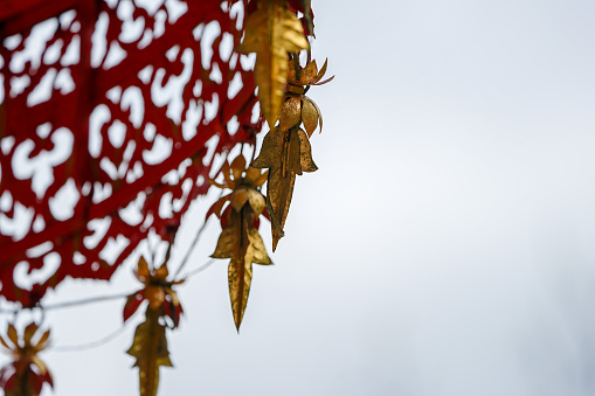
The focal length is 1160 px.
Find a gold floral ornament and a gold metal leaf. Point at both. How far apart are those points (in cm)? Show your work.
Gold floral ornament: pixel (291, 143), depth: about 93.5 cm
Gold metal leaf: pixel (305, 153), depth: about 93.7 cm
Offset across the image: about 1.4 cm
Depth offset = 93.7 - 93.5 = 0.2 cm
Straight-line distance = sqrt(offset across the image^2 + depth offset^2) = sqrt(1.4^2 + 0.2^2) = 1.4 cm
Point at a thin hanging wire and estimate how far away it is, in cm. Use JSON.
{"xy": [194, 243], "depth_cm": 80.6}
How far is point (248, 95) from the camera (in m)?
0.868
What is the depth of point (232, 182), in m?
0.863
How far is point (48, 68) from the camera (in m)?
0.749
